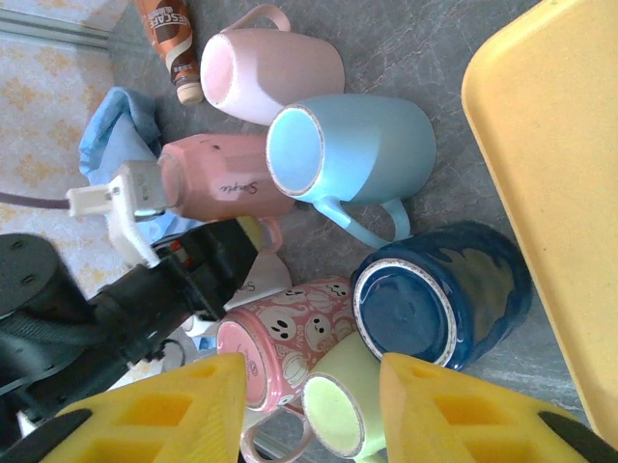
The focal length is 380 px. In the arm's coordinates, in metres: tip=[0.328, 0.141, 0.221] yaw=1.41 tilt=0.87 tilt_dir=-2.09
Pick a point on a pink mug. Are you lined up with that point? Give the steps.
Pink mug: at (231, 183)
Going straight down, the gripper lands at: (562, 246)
Gap right in the picture ~ -0.207 m
Gap up in the picture ~ 0.032 m
Picture right, in the arm's axes = (cos(yaw), sin(yaw)) = (cos(1.41), sin(1.41)) = (0.160, 0.987)
Picture up, in the arm's axes = (-sin(yaw), cos(yaw)) = (-0.987, 0.160)
Move = gap right * picture right + gap up * picture up = -0.207 * (0.160, 0.987) + 0.032 * (-0.987, 0.160) = (-0.065, -0.199) m
Target = tip + move = (0.328, 0.141) + (-0.065, -0.199) = (0.263, -0.058) m
Distance to move = sqrt((-0.065)**2 + (-0.199)**2) = 0.209 m
Lined up (within 0.02 m)? 0.209 >= 0.02, so no
